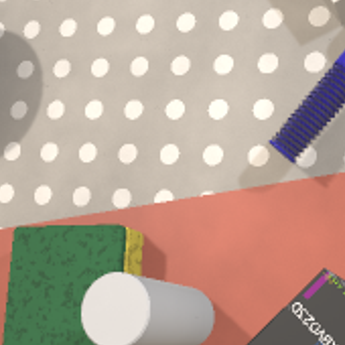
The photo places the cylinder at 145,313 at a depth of 281 mm.
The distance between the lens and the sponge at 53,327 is 362 mm.
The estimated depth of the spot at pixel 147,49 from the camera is 417 mm.
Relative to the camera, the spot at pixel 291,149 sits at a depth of 333 mm.
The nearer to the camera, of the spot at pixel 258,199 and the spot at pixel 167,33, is the spot at pixel 258,199.
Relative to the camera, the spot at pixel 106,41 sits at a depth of 432 mm.
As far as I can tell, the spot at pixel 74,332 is 356 mm from the camera.
